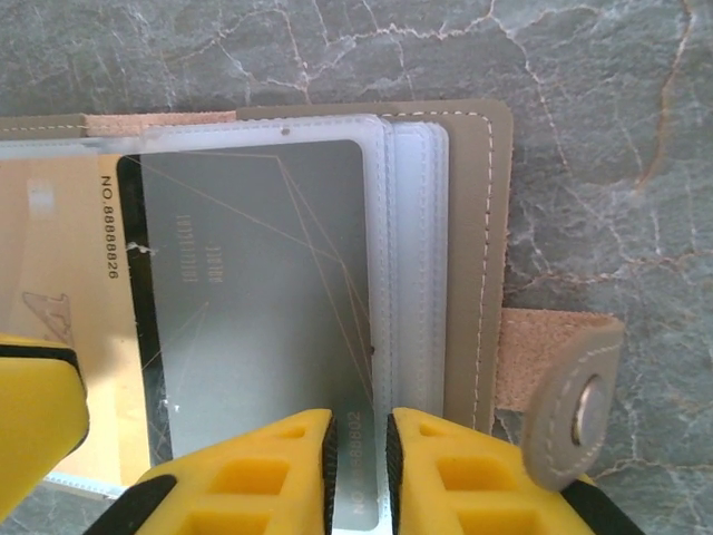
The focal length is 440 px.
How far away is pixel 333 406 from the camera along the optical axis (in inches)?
3.62

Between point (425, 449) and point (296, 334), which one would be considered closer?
point (425, 449)

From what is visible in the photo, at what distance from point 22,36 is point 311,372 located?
4.63 inches

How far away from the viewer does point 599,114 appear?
8.1 centimetres

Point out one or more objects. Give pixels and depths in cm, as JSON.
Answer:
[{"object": "open card holder", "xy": [474, 223], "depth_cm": 8.4}, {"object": "silver card", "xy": [256, 312], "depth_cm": 9.2}]

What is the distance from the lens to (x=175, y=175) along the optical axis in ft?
0.30

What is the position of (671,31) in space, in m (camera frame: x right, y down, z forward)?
(0.055, -0.041, 0.076)

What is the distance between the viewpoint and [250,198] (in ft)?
0.29

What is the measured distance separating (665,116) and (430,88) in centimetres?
4.3

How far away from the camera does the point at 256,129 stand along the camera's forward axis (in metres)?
0.09

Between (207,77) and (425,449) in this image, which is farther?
(207,77)

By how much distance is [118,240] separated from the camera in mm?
102

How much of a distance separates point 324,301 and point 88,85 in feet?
0.28

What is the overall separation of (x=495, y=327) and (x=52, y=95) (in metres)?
0.13

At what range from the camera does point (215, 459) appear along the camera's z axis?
0.223 ft

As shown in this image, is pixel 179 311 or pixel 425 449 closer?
pixel 425 449

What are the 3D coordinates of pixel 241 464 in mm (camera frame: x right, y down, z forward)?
(-19, 32, 70)

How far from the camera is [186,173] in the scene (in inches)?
3.61
